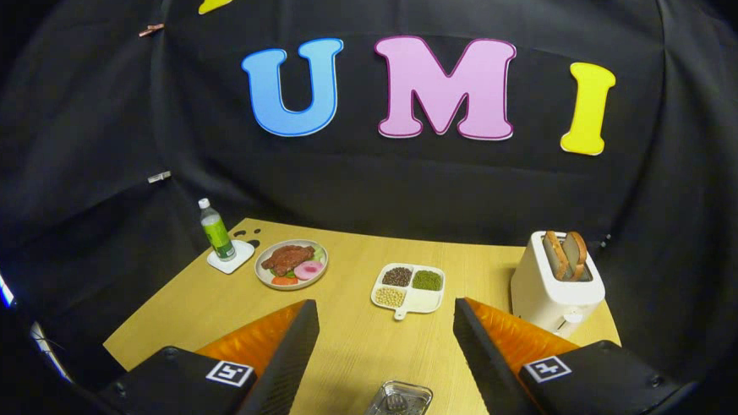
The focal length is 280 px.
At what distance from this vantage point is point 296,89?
723 millimetres

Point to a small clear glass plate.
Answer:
[397, 404]

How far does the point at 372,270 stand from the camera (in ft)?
2.35

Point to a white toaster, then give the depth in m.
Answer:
(556, 284), 0.355 m

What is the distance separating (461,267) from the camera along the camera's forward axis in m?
0.68

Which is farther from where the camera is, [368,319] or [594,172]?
[594,172]

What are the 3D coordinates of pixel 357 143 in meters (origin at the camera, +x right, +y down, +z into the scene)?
(-0.036, -0.210, 0.773)

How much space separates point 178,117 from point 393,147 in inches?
35.30

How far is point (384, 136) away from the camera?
29.24 inches

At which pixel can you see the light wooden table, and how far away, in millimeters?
[347, 339], 504 millimeters

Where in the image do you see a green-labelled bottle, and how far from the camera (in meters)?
(215,229), 0.704 meters

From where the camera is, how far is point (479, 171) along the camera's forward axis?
2.388 feet

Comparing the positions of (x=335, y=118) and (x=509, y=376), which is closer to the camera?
(x=509, y=376)

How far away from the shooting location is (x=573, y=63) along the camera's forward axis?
19.11 inches

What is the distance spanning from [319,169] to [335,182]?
66mm

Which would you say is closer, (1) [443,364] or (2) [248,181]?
(1) [443,364]

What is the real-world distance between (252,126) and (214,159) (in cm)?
26.5

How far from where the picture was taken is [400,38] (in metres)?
0.58

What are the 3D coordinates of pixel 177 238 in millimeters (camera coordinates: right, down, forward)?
(-858, 167, 1015)

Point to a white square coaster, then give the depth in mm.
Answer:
(232,257), 762 mm

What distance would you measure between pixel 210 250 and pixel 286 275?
0.34m

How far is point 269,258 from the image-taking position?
2.481 ft
